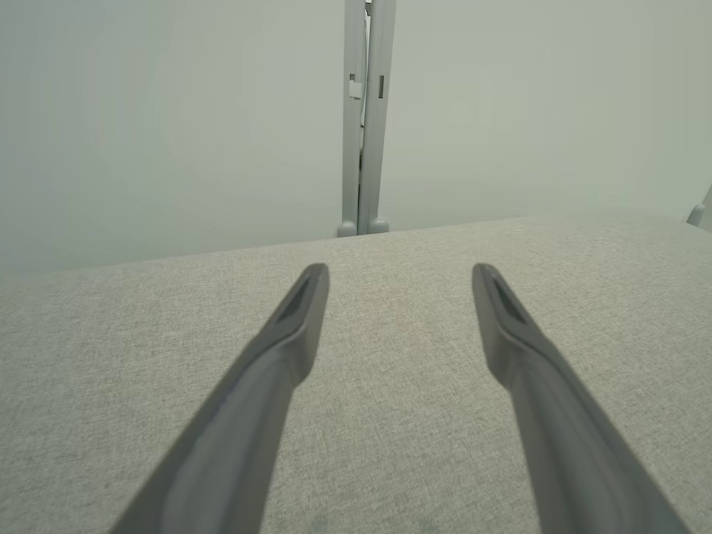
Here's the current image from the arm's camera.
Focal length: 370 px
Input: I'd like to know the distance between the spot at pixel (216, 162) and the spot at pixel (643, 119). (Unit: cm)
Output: 89.0 cm
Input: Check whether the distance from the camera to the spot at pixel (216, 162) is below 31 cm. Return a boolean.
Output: false
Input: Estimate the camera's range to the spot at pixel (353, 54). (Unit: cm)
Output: 54.4 cm
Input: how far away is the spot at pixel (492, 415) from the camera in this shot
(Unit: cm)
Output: 20.3 cm
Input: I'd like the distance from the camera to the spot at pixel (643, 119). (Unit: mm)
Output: 739 mm
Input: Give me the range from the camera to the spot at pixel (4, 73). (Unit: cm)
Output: 44.3 cm
